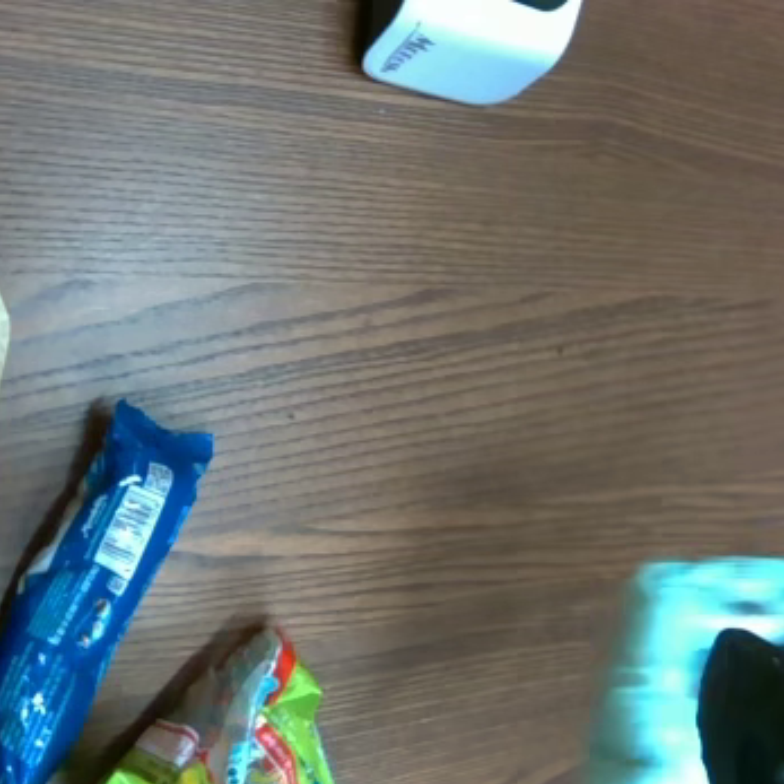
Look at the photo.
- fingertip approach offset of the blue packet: 6.4 inches.
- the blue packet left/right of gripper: Left.
